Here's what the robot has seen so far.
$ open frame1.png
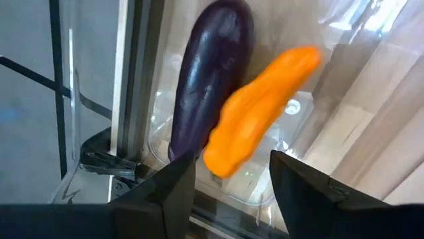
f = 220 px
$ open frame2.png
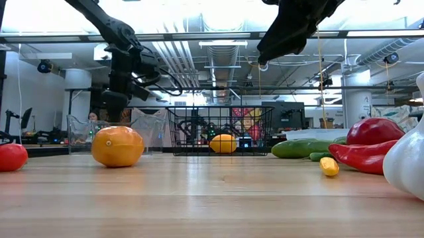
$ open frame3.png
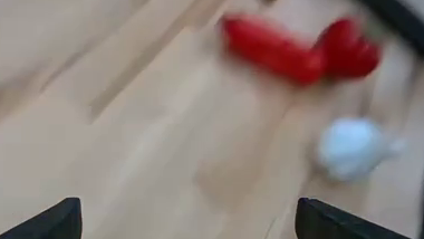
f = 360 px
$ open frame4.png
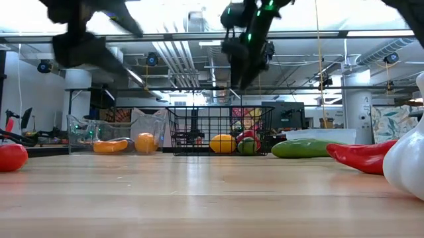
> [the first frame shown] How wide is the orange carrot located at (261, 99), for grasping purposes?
roughly 32mm
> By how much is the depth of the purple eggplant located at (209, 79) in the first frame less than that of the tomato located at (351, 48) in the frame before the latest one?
225mm
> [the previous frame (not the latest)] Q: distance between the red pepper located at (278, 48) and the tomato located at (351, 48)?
roughly 81mm
